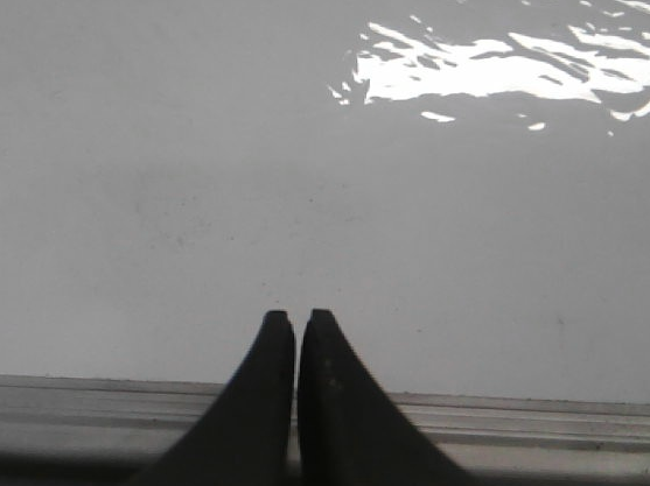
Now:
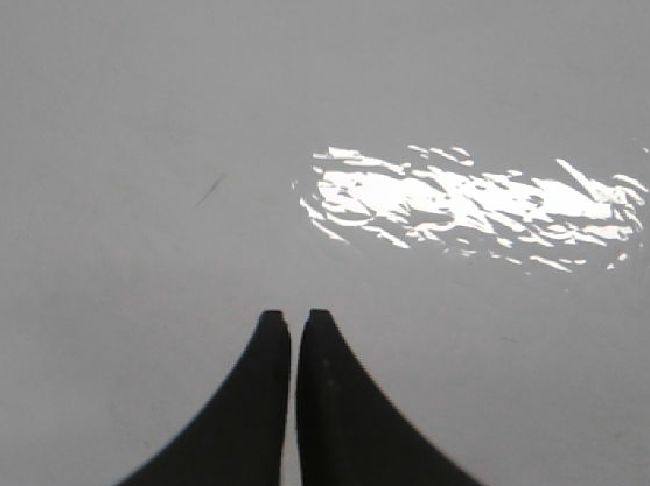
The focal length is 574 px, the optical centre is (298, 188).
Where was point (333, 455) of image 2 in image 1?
on the gripper
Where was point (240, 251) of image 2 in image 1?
[269, 25]
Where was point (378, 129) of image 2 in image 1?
out of view
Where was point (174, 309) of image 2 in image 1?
[196, 96]
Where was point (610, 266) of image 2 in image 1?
out of view
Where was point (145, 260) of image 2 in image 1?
[157, 43]
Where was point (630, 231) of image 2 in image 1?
out of view
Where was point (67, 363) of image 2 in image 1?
[80, 160]
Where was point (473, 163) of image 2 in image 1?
out of view
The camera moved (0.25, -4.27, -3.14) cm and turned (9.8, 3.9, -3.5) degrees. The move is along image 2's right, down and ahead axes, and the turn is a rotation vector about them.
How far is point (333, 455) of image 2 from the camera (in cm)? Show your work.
In image 1: it moves with the camera, so can't triangulate
Estimated depth ~ 6.7 cm
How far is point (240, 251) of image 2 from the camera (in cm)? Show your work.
In image 1: (269, 25)
Lens distortion: small
Without the rotation = (269, 25) rotated by (-9.8, -3.9, 3.5) degrees = (238, 124)
Disparity in y = 124 - 251 = -127 px
Pixels from centre = 124 - 188 = -64 px
Depth = (focal length * move down - pixels from centre * move ahead) / disparity = (574 * (-4.27) - (-64) * (-3.14)) / (-127) = (-2450.98 - 200.96) / (-127) = -2651.94 / (-127) = 20.9 cm
